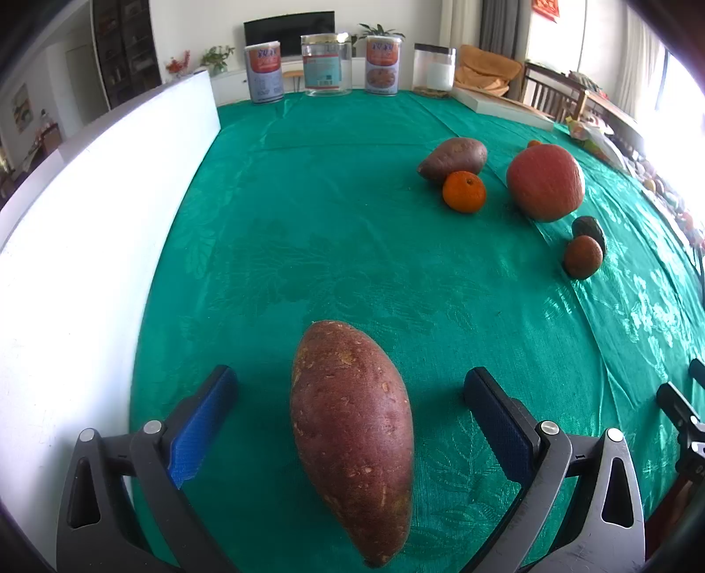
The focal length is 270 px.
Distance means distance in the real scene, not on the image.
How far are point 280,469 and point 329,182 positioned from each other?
0.645 ft

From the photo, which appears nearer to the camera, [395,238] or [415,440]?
[415,440]

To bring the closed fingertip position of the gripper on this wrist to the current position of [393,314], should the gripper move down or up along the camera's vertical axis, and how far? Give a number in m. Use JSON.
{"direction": "up", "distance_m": 0.024}

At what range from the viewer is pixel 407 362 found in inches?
4.66

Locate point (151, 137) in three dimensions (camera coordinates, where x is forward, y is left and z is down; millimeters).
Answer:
(132, 142, -111)

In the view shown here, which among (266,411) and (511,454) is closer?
(511,454)

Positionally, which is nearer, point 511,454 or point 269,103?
point 511,454

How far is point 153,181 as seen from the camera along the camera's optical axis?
14.5 centimetres

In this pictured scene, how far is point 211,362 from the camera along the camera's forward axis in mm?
117

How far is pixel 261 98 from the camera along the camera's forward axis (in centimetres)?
37.8

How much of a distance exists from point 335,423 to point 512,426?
5.6 cm

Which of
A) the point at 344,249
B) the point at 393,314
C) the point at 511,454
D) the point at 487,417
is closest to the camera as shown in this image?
the point at 511,454

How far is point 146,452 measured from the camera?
50 mm

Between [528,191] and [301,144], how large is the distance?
221 mm

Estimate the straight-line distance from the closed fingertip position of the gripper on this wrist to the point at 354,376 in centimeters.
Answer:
5.4

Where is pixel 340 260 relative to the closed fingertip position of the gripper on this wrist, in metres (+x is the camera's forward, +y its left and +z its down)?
(0.024, 0.005, -0.053)

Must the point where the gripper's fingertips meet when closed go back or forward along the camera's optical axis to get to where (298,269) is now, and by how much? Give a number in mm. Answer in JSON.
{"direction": "forward", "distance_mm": 20}

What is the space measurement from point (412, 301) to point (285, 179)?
150mm

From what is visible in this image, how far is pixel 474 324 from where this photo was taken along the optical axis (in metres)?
0.129

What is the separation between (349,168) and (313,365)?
0.190 metres

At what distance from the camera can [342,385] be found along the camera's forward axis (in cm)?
7.5

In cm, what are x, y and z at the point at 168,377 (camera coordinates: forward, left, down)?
(11.0, 9.1, 4.3)

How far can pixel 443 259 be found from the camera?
15.5 centimetres

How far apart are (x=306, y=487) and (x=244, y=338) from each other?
75 mm

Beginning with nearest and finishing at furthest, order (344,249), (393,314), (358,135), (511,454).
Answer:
(511,454)
(393,314)
(344,249)
(358,135)

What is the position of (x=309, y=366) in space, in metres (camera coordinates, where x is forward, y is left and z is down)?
(0.083, 0.012, 0.024)

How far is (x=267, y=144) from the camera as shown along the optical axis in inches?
10.21
